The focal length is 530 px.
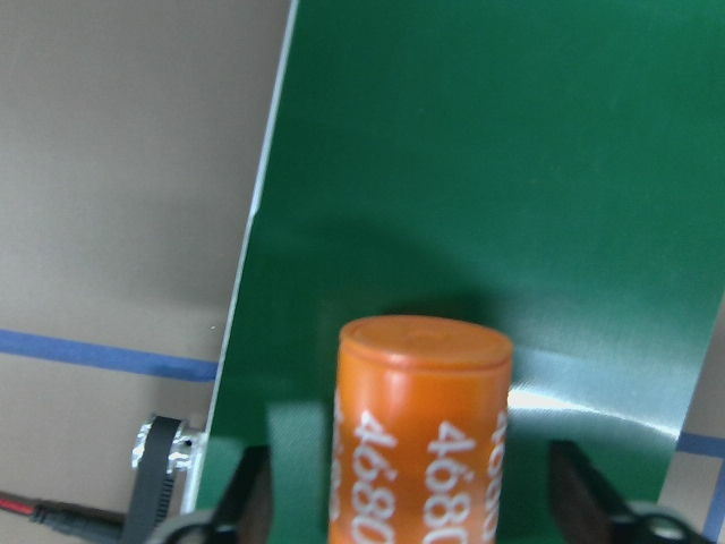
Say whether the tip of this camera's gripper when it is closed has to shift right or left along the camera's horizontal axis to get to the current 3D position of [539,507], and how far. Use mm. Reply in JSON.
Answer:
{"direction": "right", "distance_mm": 45}

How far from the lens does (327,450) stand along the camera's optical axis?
0.545 feet

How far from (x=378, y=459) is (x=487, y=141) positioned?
3.75 inches

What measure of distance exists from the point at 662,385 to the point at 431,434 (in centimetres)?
9.1

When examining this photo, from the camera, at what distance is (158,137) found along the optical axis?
21.5 centimetres

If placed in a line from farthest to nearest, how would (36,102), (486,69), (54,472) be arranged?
1. (54,472)
2. (36,102)
3. (486,69)

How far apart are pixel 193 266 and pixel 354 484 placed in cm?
12.7

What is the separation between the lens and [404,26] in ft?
0.492

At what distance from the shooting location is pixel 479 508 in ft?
0.438

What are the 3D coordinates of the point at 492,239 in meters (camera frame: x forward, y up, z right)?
(0.161, 0.011, 0.039)

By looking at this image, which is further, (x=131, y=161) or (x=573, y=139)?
(x=131, y=161)

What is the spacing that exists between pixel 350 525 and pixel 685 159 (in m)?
0.145

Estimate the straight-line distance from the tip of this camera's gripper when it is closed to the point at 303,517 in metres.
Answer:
0.040

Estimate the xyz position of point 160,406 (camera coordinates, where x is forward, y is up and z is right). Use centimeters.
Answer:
(23.0, -5.8, -9.0)

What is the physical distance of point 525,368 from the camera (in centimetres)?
16.7

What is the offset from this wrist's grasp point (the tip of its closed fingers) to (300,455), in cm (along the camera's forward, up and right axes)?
(0.6, 0.0, -3.3)

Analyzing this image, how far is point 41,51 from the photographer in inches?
8.13

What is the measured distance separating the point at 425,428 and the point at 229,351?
0.066 meters

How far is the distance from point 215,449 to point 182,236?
96mm

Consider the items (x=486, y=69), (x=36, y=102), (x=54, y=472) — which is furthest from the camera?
(x=54, y=472)

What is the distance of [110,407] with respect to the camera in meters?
0.229

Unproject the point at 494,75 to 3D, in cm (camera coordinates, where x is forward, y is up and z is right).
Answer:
(15.4, 5.8, 3.8)

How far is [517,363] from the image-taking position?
0.166 metres

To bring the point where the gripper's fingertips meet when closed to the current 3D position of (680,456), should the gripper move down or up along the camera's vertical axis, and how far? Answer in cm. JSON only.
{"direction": "down", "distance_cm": 3.2}

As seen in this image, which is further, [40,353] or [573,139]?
[40,353]

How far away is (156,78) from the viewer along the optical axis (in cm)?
21.2

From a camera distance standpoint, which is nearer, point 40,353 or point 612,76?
point 612,76
